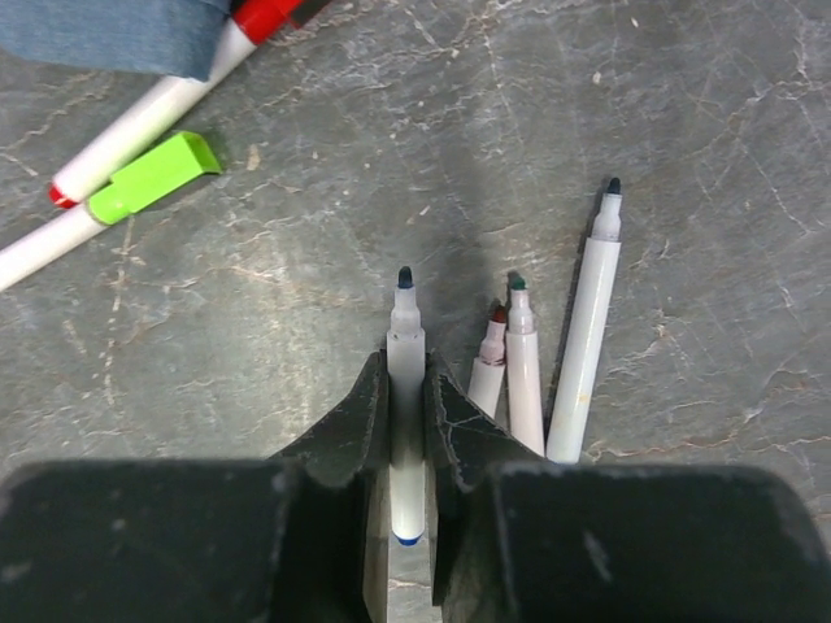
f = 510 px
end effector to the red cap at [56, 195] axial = 0.03 m.
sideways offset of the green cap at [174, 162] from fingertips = Left: 0.06 m.
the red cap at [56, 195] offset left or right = Left: 0.10 m.
